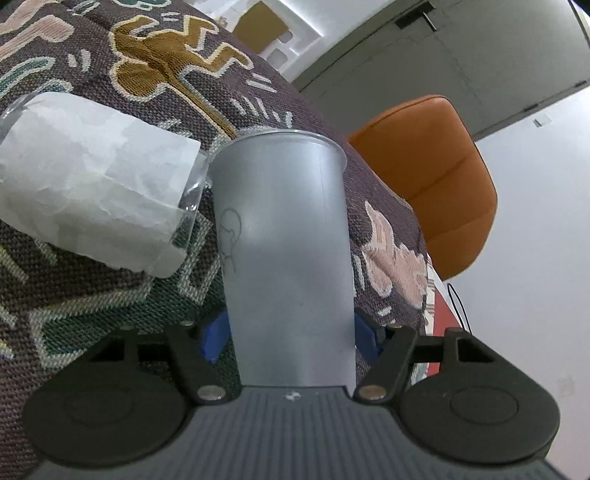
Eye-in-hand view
Say how far point (507,139) is from point (303,206). Use cm.
153.2
Range to point (353,422), in cm?
4.9
Can you tell how far point (397,53) is from the camera, in cm?
103.3
how far is point (397,53) from point (433,134) in real life
Use cm.
94.3
